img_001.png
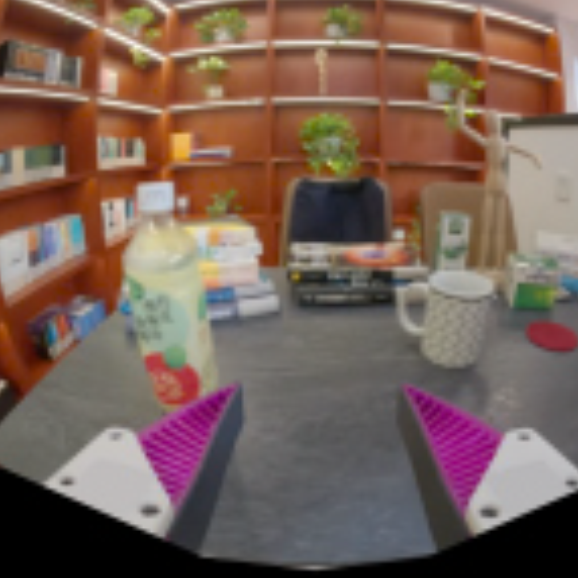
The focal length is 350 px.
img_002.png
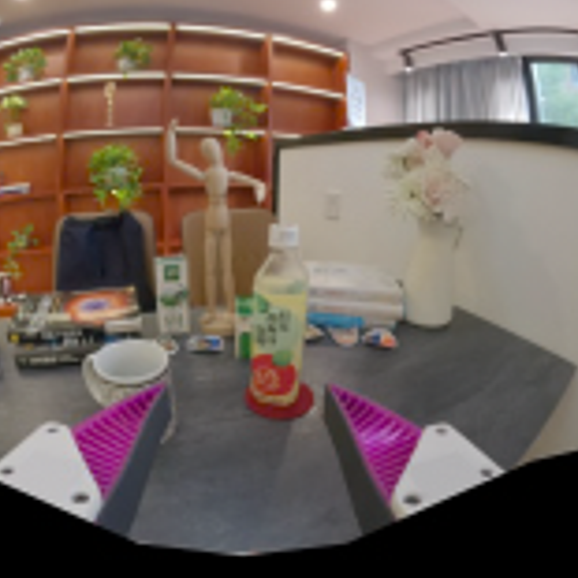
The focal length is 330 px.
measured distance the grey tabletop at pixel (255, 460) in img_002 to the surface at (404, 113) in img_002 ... 3.3m
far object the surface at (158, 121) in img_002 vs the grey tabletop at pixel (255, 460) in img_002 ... The surface at (158, 121) in img_002
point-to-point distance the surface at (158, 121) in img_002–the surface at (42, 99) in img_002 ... 1.0m
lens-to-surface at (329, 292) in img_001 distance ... 0.5m
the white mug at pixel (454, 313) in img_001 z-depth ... 0.3m
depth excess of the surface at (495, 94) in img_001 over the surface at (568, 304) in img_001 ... 1.6m
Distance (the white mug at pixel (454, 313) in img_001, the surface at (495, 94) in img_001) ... 2.7m
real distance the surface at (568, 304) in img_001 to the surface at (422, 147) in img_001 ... 2.2m
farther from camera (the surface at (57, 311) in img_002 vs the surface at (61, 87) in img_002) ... The surface at (61, 87) in img_002
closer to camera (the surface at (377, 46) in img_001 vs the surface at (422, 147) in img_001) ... The surface at (377, 46) in img_001
